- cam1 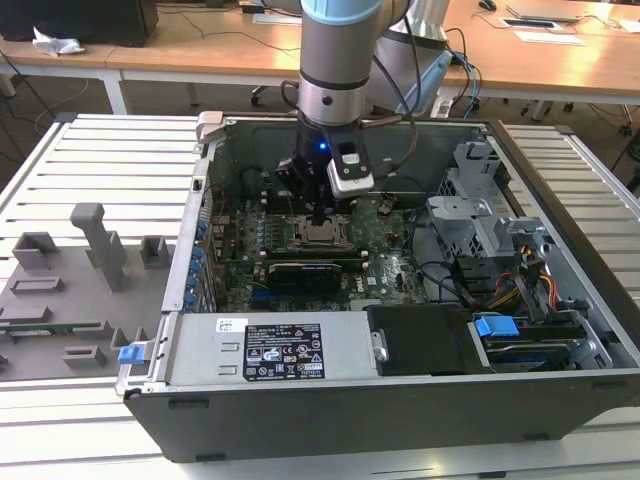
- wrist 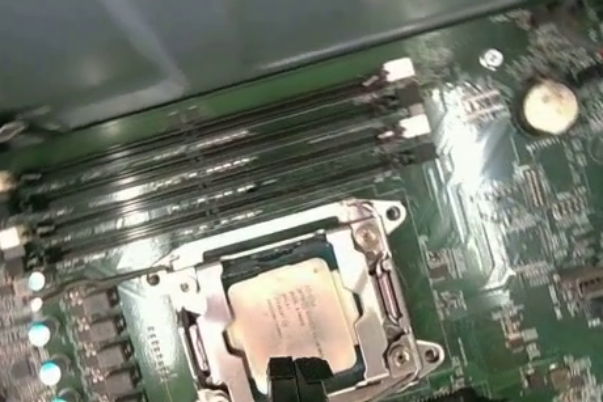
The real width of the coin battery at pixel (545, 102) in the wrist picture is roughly 2 cm.
